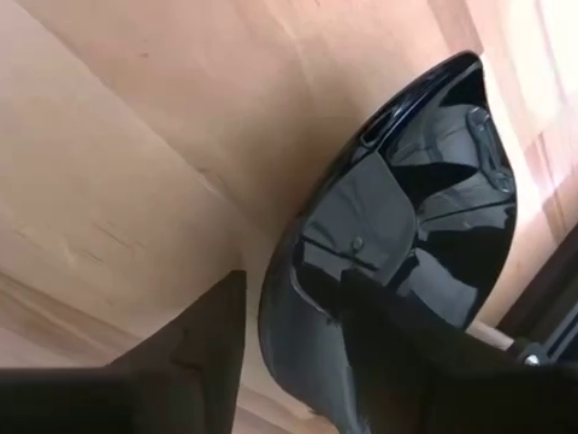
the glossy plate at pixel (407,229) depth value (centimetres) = 10
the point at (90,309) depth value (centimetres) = 9
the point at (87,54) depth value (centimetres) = 8
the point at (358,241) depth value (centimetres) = 10
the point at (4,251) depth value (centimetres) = 8
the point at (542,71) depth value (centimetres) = 15
